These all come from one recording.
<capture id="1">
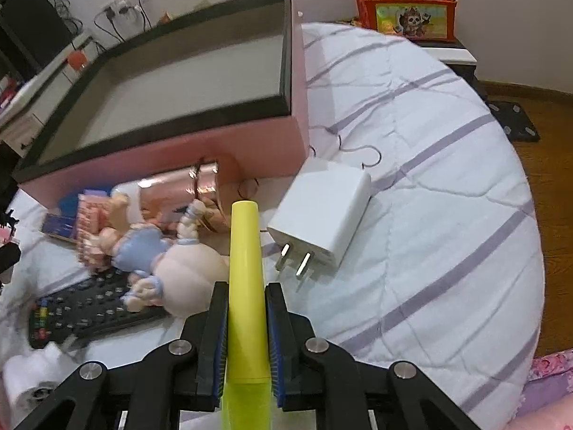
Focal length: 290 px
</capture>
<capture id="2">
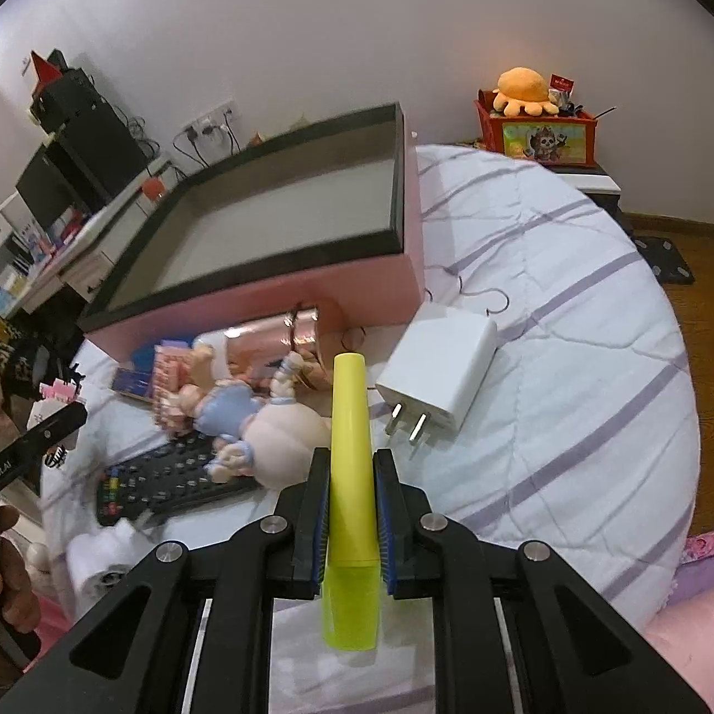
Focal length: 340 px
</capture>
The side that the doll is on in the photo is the left.
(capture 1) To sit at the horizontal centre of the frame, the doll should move right.
